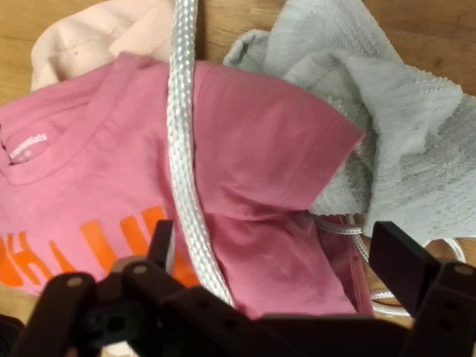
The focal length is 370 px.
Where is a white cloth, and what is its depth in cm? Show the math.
Pixel: (423, 131)
Endpoints: (315, 213), (424, 71)
Apparent span = sqrt((424 - 315)^2 + (213 - 71)^2) = 179 px
Actual span ≈ 8.8 cm
Depth = focal length * actual span / apparent span = 370 * 8.8 / 179 = 18.2 cm
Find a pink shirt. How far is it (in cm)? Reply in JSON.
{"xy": [133, 176], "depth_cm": 21.0}
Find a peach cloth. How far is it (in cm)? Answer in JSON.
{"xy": [102, 40], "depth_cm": 23.6}
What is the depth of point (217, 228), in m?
0.210
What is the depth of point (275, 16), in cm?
22.7
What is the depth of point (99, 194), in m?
0.218
